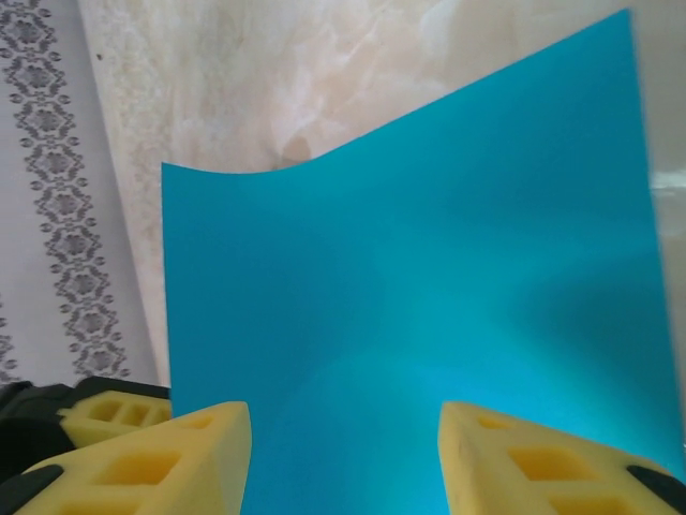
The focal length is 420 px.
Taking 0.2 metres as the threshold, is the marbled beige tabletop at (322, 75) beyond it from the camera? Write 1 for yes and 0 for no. 0
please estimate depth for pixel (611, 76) ~0.083 metres
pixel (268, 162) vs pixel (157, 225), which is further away pixel (157, 225)
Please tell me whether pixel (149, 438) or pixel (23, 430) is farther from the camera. pixel (23, 430)
